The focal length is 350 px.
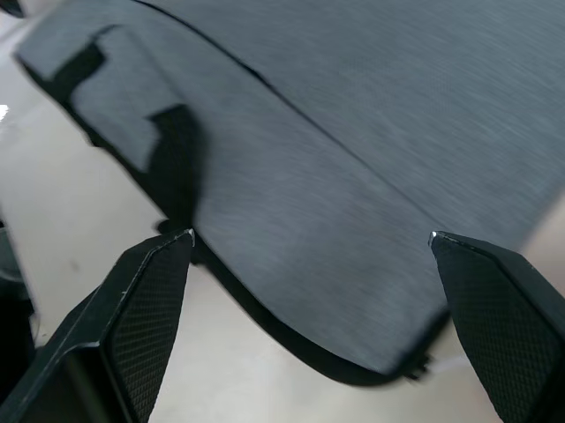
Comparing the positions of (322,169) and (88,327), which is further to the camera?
(322,169)

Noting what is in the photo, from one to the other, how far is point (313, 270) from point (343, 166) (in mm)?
52

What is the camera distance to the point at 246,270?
160mm

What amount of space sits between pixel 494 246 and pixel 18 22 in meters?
0.406

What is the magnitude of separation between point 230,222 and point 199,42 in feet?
0.397

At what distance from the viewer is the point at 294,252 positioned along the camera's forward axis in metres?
0.157

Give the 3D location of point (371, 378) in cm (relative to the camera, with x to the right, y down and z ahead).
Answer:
(3.5, 6.7, 13.5)

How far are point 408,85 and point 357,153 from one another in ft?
0.157

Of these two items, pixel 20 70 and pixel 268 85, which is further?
pixel 20 70

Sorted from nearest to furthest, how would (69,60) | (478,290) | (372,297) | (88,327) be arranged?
(88,327), (478,290), (372,297), (69,60)

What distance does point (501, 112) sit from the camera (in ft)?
0.546

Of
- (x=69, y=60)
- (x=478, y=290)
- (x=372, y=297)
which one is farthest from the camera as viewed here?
(x=69, y=60)

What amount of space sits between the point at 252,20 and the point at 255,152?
93mm

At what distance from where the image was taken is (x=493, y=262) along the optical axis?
2.86 inches

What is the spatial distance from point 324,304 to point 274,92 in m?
0.115

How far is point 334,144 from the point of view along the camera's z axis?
0.172 m

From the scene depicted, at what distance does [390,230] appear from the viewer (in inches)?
5.98

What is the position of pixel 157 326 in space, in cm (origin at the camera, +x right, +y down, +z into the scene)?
(-2.7, 2.6, 7.5)

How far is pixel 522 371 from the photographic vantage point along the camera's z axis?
0.065 m

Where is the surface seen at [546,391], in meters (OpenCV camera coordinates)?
(0.045, 0.031, 0.059)

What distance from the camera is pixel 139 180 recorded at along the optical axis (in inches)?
7.66

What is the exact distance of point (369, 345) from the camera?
13.8 cm

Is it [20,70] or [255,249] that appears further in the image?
[20,70]
